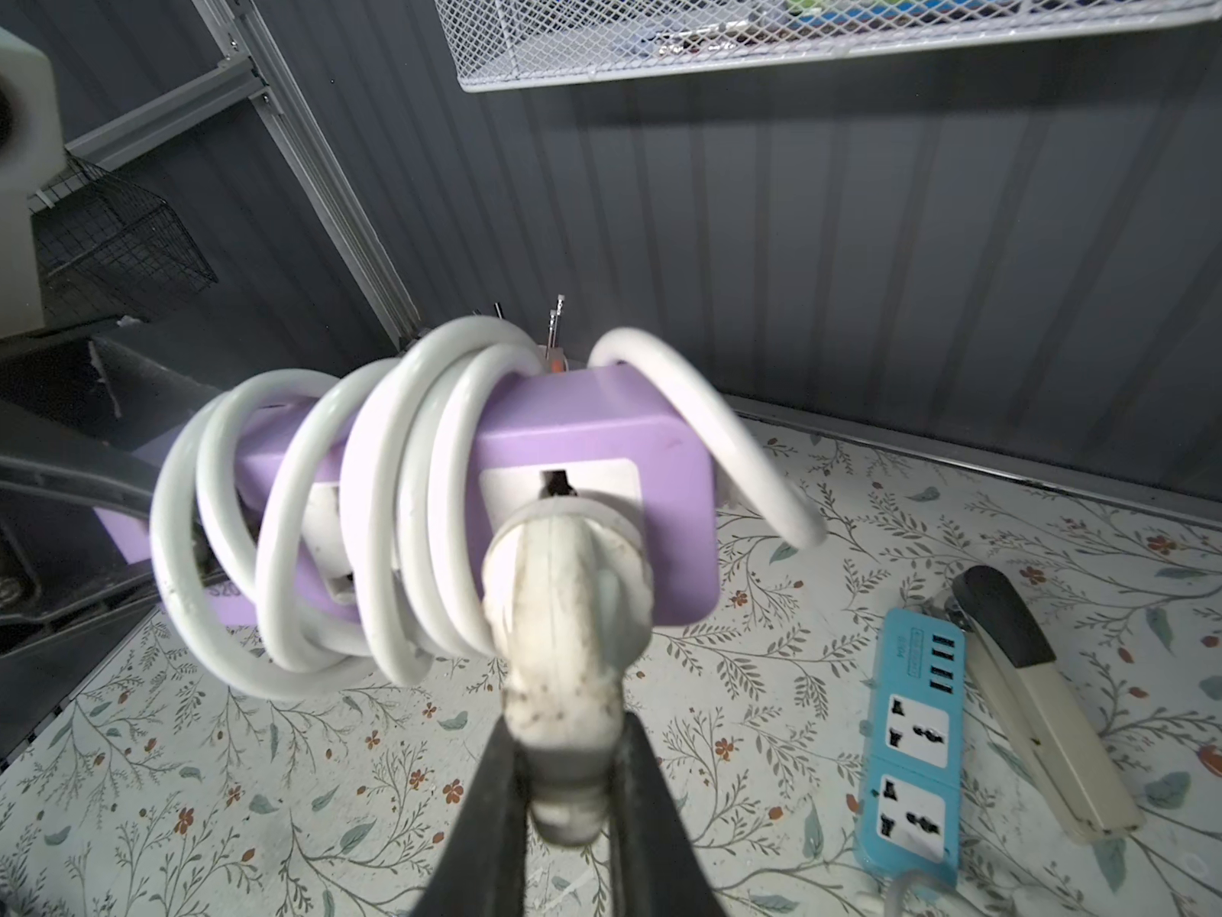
the stapler at (1031, 689) span across: 5 centimetres.
3D distance between the stapler at (1031, 689) and the blue power strip at (913, 731): 7 centimetres.
the purple power strip at (580, 445) or the blue power strip at (913, 731) farther away: The blue power strip.
